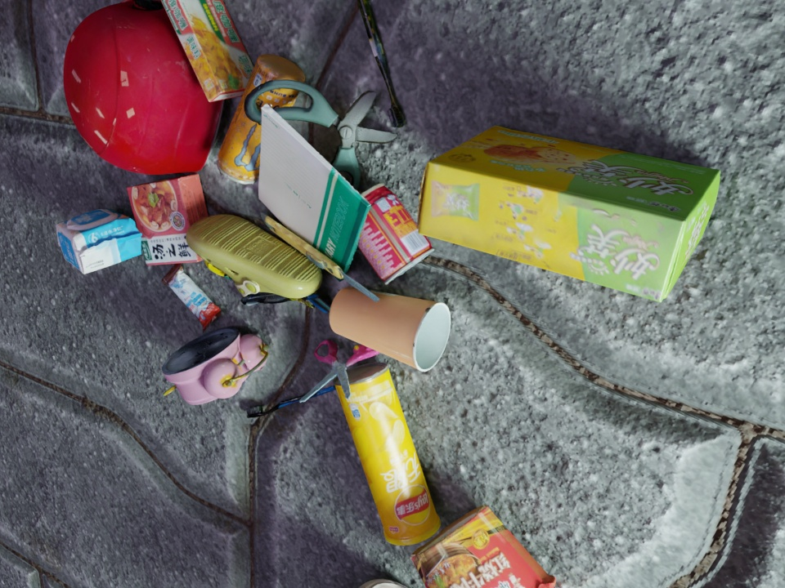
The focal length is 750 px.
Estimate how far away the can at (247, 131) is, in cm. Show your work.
Edge pixels: (286, 58), (232, 179)
Actual span parallel to the image plane ≈ 15.4 cm
Apparent span = √((286 − 232)² + (179 − 58)²) = 133 px
Depth = focal length × actual span ÷ apparent span = 750 × 15.4 ÷ 133 = 86.8 cm
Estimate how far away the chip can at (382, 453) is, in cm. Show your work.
Edge pixels: (357, 366), (417, 544)
Actual span parallel to the image plane ≈ 22.8 cm
Apparent span = √((417 − 357)² + (544 − 366)²) = 188 px
Depth = focal length × actual span ÷ apparent span = 750 × 22.8 ÷ 188 = 91.0 cm
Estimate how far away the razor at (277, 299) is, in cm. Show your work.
Edge pixels: (242, 297), (330, 306)
Actual span parallel to the image plane ≈ 11.3 cm
Apparent span = √((330 − 242)² + (306 − 297)²) = 88 px
Depth = focal length × actual span ÷ apparent span = 750 × 11.3 ÷ 88 = 96.3 cm
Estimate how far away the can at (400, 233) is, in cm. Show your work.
Edge pixels: (362, 192), (414, 266)
Actual span parallel to the image plane ≈ 9.8 cm
Apparent span = √((414 − 362)² + (266 − 192)²) = 90 px
Depth = focal length × actual span ÷ apparent span = 750 × 9.8 ÷ 90 = 81.7 cm
